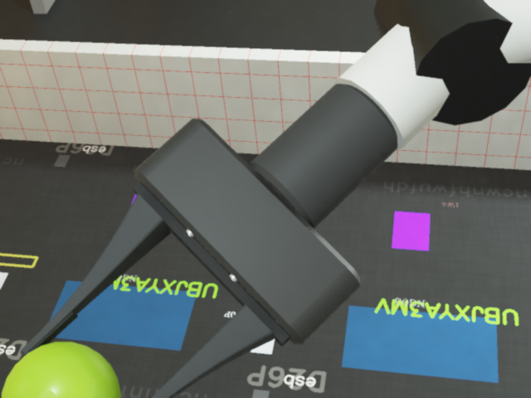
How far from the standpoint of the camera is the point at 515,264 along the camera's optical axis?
34.16 inches

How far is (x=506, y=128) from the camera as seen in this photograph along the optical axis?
3.048 ft

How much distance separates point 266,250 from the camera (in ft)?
1.434

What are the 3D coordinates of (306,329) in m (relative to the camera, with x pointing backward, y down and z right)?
(-0.430, 0.068, 0.021)

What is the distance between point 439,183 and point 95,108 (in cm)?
42.3

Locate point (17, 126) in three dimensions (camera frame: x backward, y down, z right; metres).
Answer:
(-1.057, -0.093, -0.317)

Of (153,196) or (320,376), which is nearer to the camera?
(153,196)

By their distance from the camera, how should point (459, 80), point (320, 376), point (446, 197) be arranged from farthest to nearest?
point (446, 197), point (320, 376), point (459, 80)

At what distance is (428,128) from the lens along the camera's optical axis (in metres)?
0.948

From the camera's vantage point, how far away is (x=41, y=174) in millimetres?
1024

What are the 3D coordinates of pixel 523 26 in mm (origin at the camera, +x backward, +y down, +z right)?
(-439, -91, 137)

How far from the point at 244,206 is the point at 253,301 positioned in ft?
0.168

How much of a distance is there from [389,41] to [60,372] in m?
0.250

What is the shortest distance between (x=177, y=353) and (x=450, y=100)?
1.478 ft

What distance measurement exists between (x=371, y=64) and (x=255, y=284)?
5.44 inches

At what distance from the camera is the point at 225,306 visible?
0.857 meters

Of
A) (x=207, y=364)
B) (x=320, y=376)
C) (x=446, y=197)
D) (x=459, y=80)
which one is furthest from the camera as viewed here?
(x=446, y=197)

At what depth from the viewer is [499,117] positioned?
919mm

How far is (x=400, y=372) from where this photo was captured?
30.93 inches

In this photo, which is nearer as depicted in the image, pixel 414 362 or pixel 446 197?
pixel 414 362

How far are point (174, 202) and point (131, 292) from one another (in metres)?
0.455

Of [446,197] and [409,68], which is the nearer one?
[409,68]

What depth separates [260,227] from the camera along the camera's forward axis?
44.1 centimetres
